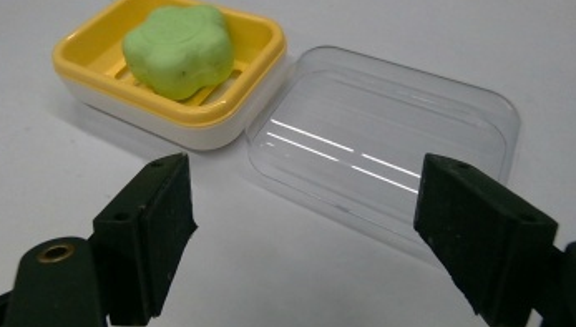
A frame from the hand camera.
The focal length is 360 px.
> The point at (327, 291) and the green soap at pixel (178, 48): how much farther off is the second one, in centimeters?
3.4 centimeters
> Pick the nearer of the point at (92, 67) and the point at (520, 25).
The point at (92, 67)
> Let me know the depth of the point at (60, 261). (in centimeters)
6.1 centimeters
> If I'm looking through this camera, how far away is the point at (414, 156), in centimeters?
20.2 centimeters
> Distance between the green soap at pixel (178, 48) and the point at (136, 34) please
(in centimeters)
3.1 centimeters
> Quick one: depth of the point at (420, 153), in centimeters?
20.4 centimeters
